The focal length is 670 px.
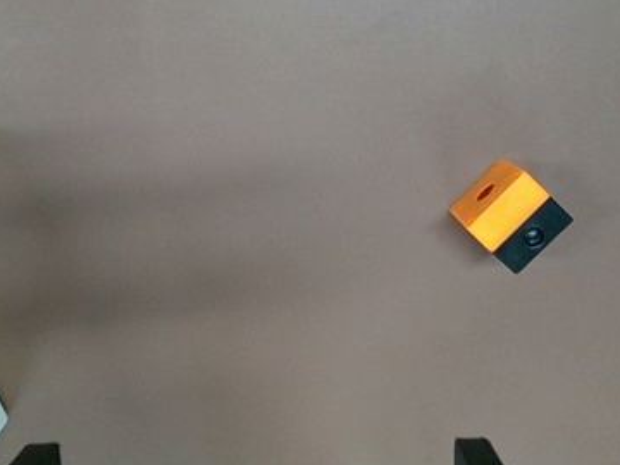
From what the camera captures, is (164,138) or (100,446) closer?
(164,138)

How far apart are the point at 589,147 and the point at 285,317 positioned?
1.130 ft

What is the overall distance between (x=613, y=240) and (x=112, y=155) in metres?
0.502

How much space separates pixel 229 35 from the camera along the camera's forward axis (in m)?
0.612

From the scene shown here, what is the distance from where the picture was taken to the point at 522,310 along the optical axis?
0.688m

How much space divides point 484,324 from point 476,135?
197 millimetres

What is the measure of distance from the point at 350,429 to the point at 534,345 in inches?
8.42

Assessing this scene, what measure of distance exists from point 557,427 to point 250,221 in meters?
0.398

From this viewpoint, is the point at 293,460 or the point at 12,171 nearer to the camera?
the point at 12,171

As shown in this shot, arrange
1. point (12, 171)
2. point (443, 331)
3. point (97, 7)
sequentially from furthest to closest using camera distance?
point (443, 331) > point (12, 171) > point (97, 7)

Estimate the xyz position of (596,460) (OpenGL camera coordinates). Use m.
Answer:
(0.313, -0.249, -0.735)

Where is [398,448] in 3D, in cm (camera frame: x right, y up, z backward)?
(9.6, -23.4, -73.0)

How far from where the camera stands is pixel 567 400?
71.6cm

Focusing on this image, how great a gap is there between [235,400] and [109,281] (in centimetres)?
18.3

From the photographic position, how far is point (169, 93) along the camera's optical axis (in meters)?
0.627

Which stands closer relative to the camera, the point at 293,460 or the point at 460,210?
the point at 460,210

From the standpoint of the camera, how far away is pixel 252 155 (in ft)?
2.110

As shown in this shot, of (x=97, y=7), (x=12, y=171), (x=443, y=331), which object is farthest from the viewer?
(x=443, y=331)

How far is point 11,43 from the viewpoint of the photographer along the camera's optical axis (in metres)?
0.613

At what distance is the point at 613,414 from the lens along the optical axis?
72.0 cm

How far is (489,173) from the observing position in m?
0.643

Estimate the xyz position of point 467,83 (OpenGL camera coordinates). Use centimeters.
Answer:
(14.9, 14.1, -62.6)

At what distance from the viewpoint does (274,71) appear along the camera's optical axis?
622mm
